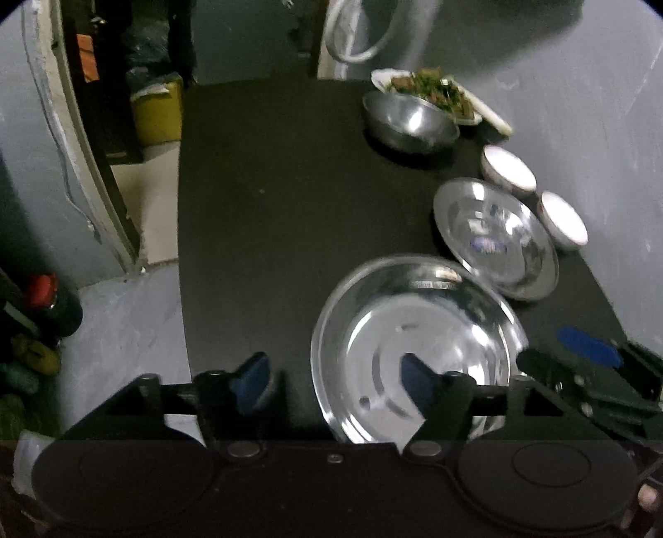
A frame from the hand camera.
Q1. depth of the surface at 589,171
A1. About 0.303 m

Q2. Estimate depth: the surface at 147,126.
A2. About 1.256 m

Q3. Any idea how far the surface at 298,148 is from the surface at 557,189?
A3. About 0.375 m

